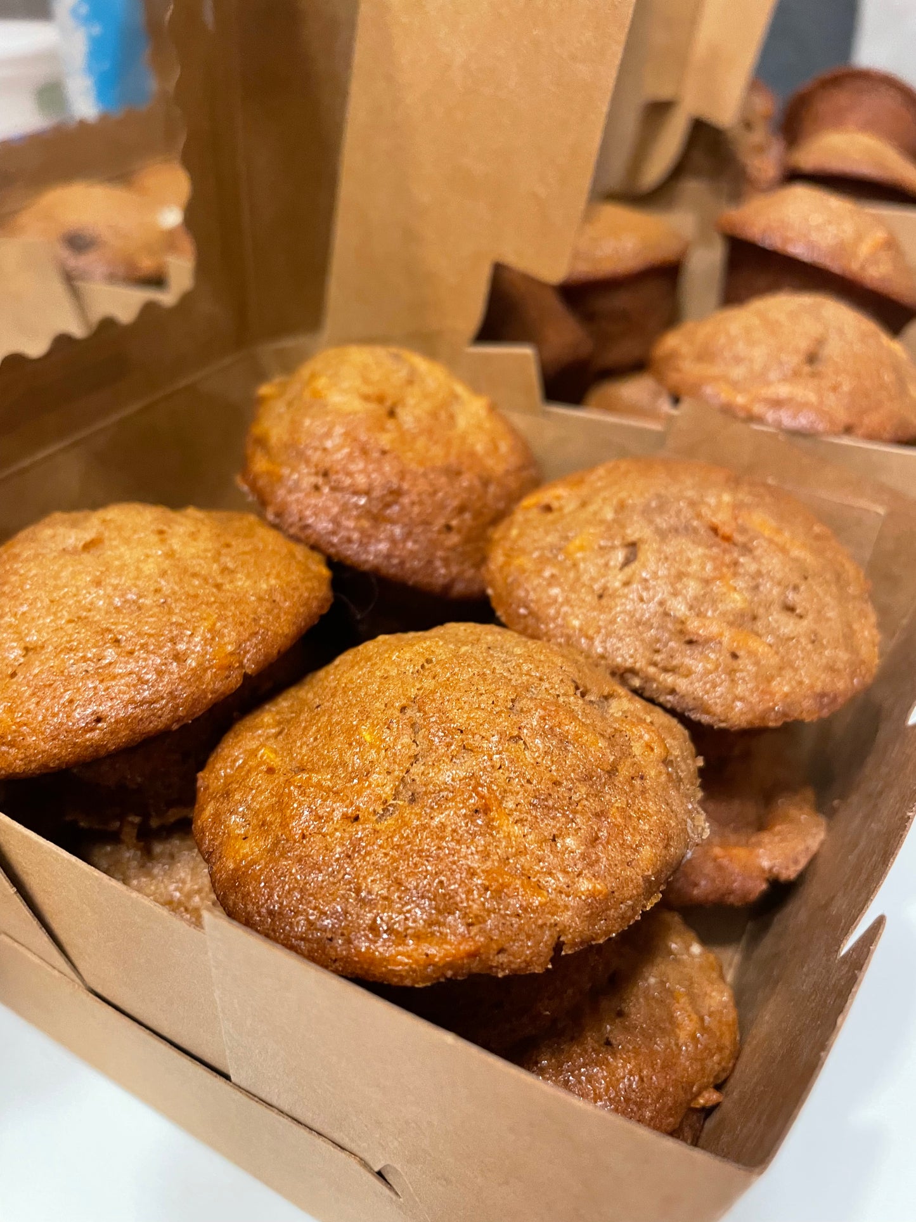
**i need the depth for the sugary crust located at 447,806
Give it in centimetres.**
About 17.2cm

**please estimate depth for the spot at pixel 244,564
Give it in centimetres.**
About 20.9cm

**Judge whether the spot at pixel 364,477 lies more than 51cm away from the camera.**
Nope

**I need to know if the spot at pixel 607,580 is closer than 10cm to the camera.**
Nope

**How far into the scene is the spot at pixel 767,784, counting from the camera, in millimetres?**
About 234mm

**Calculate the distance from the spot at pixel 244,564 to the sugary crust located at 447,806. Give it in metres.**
About 0.066m

